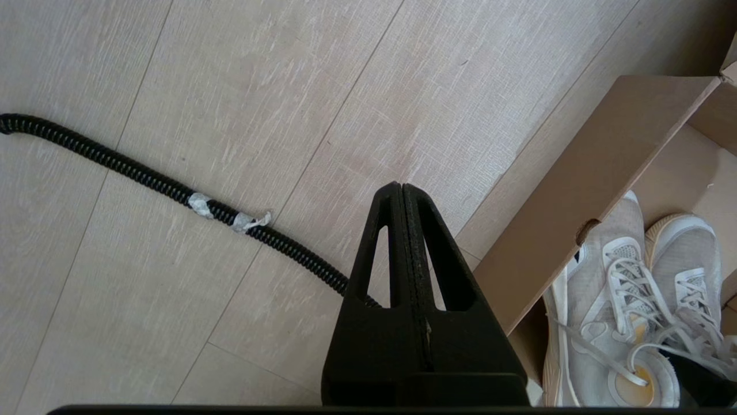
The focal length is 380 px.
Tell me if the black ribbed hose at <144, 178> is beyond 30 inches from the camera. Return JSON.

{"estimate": false}

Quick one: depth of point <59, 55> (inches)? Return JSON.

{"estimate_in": 12}

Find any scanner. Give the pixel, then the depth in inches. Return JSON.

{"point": null, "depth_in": null}

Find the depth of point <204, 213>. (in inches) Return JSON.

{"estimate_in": 14}

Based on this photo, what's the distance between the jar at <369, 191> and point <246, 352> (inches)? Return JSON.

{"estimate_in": null}

